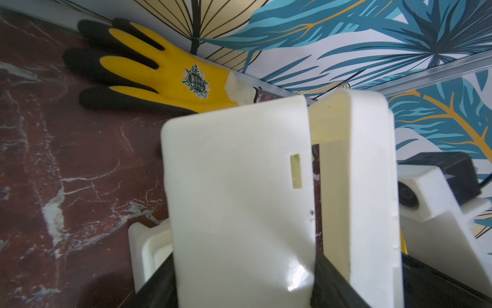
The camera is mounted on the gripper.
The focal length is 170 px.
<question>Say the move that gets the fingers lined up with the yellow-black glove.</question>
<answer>10.1 centimeters left; 7.2 centimeters up.</answer>
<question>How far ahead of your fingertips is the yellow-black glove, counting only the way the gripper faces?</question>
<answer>14.9 centimeters.</answer>
